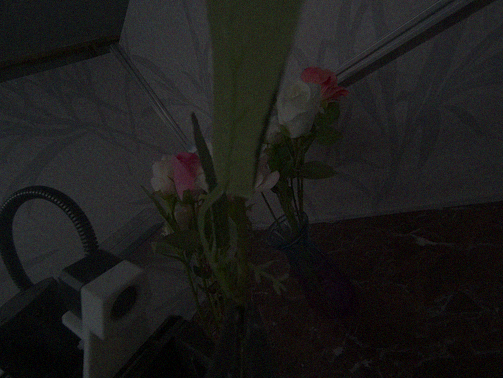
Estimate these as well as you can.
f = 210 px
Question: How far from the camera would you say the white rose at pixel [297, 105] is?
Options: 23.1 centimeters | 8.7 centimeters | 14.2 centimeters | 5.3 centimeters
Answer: 23.1 centimeters

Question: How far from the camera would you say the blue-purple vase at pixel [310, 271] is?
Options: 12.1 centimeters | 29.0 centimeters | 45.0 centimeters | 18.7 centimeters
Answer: 45.0 centimeters

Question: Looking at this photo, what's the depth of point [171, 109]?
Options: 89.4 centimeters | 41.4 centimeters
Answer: 89.4 centimeters

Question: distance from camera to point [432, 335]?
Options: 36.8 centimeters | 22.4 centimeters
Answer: 36.8 centimeters

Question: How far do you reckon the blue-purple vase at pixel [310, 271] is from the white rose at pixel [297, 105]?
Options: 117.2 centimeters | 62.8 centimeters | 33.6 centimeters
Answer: 33.6 centimeters

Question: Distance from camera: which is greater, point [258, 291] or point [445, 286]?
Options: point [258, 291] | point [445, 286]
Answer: point [258, 291]

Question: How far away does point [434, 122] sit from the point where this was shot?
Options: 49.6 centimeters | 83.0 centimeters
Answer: 49.6 centimeters

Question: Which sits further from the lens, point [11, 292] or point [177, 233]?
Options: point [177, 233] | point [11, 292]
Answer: point [11, 292]

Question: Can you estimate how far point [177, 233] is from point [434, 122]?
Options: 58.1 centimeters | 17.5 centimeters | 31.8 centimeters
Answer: 58.1 centimeters

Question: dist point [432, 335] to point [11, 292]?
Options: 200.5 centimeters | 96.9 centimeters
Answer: 96.9 centimeters

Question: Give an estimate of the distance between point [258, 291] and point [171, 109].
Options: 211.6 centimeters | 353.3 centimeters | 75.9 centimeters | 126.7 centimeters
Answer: 75.9 centimeters

